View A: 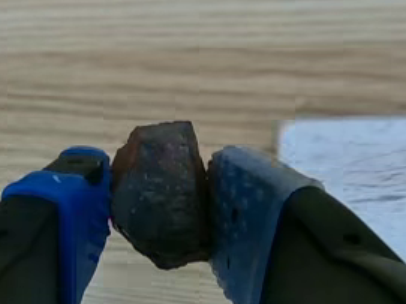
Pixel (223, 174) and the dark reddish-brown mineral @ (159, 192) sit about 1.5 cm from each other.
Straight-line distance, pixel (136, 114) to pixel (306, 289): 11.5 cm.
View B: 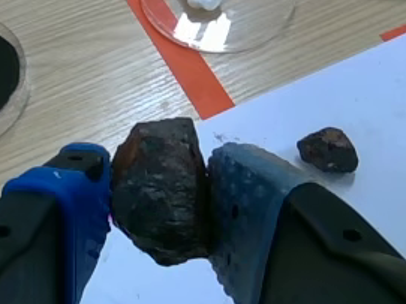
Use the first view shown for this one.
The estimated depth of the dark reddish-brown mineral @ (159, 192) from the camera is 13.1 cm.
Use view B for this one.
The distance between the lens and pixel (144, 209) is 13.2 cm.
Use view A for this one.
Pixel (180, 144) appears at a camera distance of 13.4 cm.
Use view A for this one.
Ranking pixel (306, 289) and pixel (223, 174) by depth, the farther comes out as pixel (223, 174).
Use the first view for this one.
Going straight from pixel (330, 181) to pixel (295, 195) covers 7.2 cm.
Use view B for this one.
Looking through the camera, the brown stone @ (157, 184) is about 13.3 cm away.
